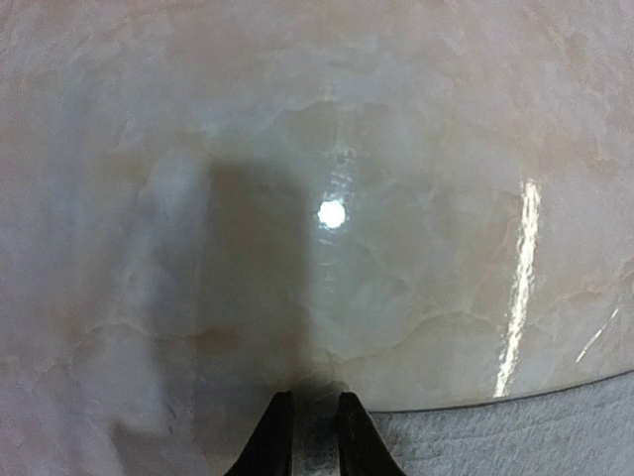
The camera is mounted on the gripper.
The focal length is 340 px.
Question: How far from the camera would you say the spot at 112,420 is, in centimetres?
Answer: 9.1

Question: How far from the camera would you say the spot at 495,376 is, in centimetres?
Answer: 10.0

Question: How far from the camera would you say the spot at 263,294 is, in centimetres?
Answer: 9.4

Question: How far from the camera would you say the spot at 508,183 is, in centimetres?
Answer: 9.9

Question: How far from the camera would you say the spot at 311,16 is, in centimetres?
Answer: 9.4

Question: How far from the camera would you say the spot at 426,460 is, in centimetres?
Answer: 9.8

